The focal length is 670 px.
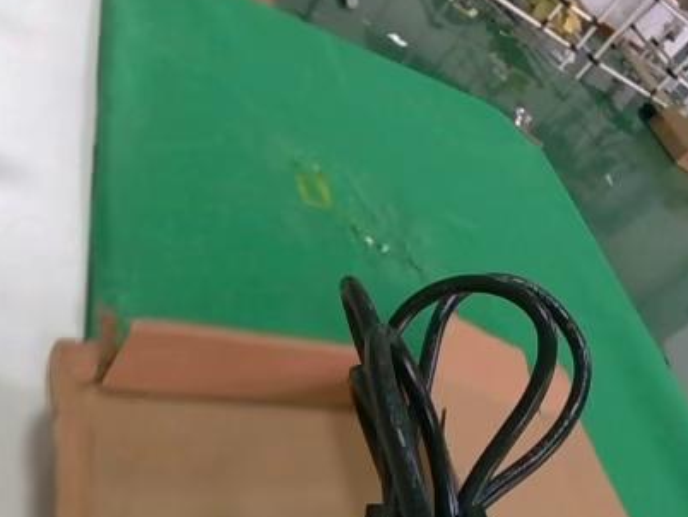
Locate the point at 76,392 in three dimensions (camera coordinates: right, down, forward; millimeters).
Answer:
(-123, 62, 313)

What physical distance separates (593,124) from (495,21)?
95.9cm

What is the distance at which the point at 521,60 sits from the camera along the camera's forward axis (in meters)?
4.110

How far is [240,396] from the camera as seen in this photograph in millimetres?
382

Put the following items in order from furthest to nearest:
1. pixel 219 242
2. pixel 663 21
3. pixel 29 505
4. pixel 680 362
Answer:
pixel 663 21, pixel 680 362, pixel 219 242, pixel 29 505

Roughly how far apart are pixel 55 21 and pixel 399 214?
322 millimetres

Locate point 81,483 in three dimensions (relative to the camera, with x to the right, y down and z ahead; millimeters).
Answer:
(-113, 97, 289)

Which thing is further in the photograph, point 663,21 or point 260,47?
point 663,21

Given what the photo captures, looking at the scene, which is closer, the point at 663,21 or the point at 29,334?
the point at 29,334

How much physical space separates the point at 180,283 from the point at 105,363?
0.101 meters

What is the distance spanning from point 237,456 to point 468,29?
13.098 feet

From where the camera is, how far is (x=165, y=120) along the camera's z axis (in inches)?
20.60

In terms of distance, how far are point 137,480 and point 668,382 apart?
0.567 metres

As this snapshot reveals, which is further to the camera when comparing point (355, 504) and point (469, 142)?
point (469, 142)

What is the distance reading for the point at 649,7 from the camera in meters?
4.304

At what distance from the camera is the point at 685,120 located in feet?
14.960

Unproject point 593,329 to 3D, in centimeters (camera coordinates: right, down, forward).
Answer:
(25.8, 7.4, 67.9)

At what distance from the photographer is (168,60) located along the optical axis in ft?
1.903

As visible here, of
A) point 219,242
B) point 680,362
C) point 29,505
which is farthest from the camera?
point 680,362

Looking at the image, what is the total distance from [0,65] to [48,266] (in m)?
0.177

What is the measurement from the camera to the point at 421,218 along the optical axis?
25.02 inches

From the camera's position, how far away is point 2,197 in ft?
1.324

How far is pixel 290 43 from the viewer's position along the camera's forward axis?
28.60 inches
